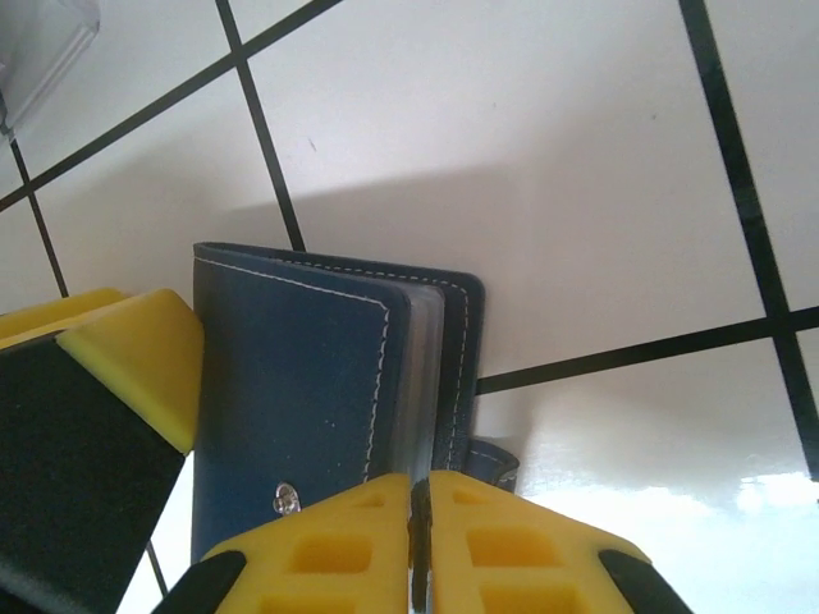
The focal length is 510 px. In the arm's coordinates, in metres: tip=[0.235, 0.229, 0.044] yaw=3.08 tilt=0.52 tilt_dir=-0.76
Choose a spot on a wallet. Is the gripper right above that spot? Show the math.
Wallet: at (339, 363)
Where the gripper would land: (473, 437)
Offset right in the picture ≈ -0.019 m
Offset up in the picture ≈ 0.024 m
Picture right, in the arm's axes = (cos(yaw), sin(yaw)) = (cos(3.08), sin(3.08)) = (-0.998, 0.062)
Picture up, in the arm's axes = (-sin(yaw), cos(yaw)) = (-0.062, -0.998)
Move = offset right · picture right + offset up · picture up = -0.019 · (-0.998, 0.062) + 0.024 · (-0.062, -0.998) = (0.017, -0.025) m
New position = tip + move = (0.235, 0.229) + (0.017, -0.025) = (0.252, 0.204) m
Distance to move = √(0.017² + (-0.025)²) = 0.030 m
Lined up (within 0.02 m)? 0.030 ≥ 0.02, so no
